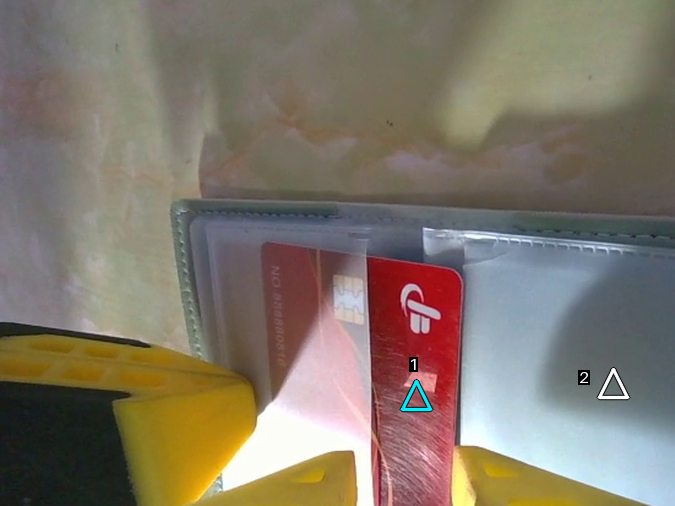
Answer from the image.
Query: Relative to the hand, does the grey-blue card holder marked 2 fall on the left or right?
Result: right
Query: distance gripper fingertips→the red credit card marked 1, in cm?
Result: 2
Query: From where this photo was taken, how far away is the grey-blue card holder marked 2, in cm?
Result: 8
